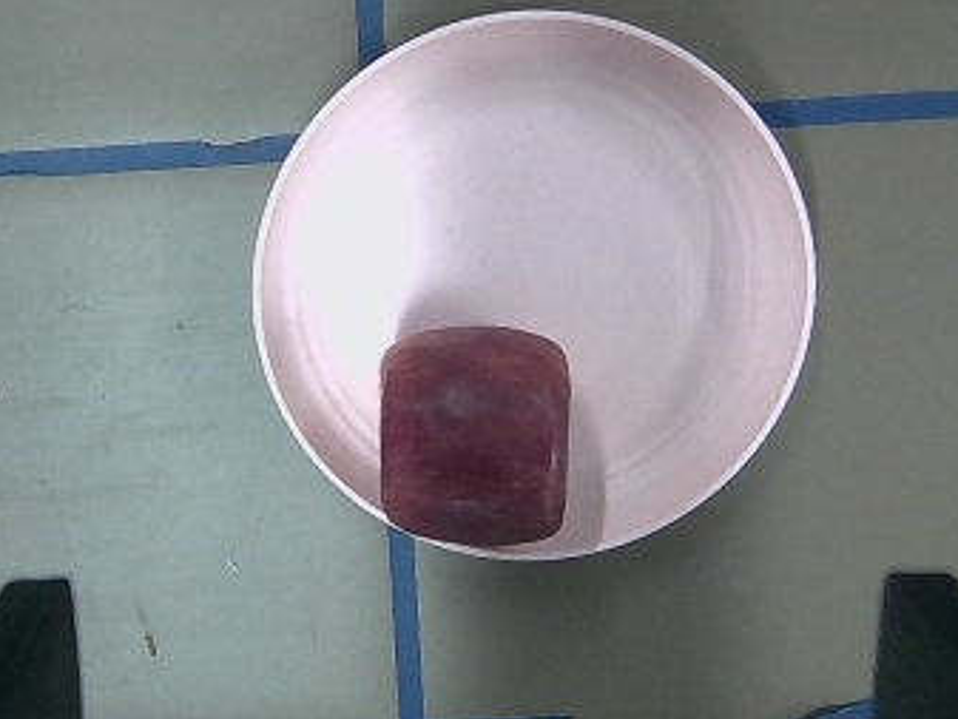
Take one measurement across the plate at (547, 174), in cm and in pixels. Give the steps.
Actual size ≈ 19.5 cm
Edges: (254, 285), (814, 285)
Size in pixels = 814 - 254 = 560 px
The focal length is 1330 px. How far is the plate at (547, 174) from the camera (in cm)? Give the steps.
Distance from the camera = focal length * actual size / size in pixels = 1330 * 19.5 / 560 = 46.3 cm
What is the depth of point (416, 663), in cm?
52.6
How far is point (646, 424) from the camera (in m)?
0.496
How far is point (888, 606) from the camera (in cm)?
14.2
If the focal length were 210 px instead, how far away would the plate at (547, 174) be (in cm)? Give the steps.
Distance from the camera = focal length * actual size / size in pixels = 210 * 19.5 / 560 = 7.3 cm
